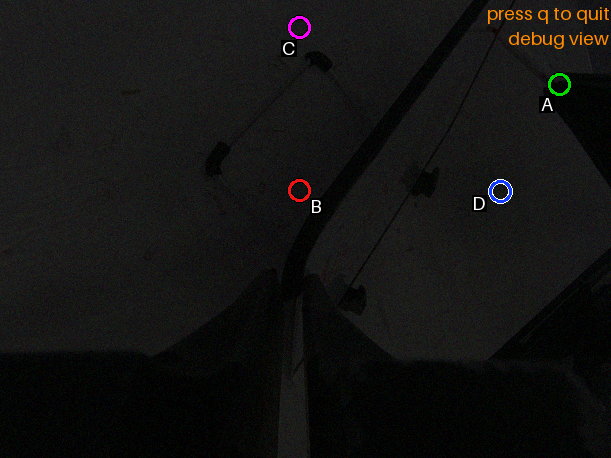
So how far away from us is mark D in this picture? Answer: 49.4 cm
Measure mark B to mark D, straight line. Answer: 28.4 cm
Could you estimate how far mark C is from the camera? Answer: 35.7 cm
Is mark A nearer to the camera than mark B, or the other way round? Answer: Mark A
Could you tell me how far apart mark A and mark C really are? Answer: 21.0 cm
